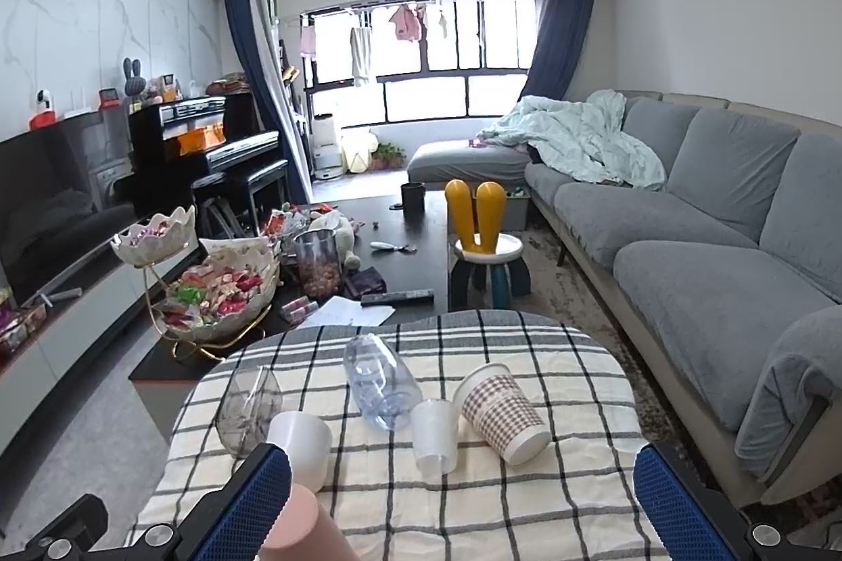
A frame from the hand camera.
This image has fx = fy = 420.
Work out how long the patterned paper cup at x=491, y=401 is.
105 millimetres
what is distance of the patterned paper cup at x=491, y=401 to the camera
403 millimetres
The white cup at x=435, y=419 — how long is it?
81 millimetres
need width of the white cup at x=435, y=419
43 millimetres
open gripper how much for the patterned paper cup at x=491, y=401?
58 millimetres
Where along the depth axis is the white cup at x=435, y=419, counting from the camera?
405 millimetres
